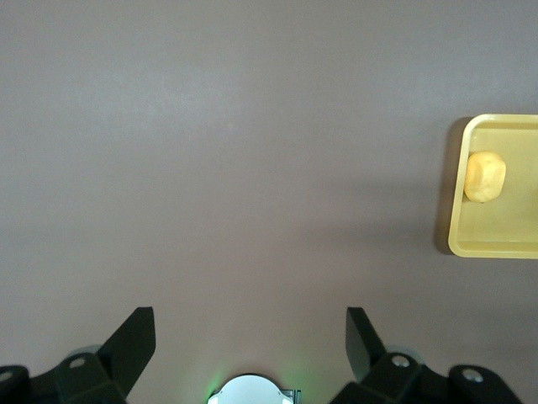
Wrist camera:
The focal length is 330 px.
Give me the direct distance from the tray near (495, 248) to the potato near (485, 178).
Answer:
14.6 cm
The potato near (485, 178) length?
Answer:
8.7 cm
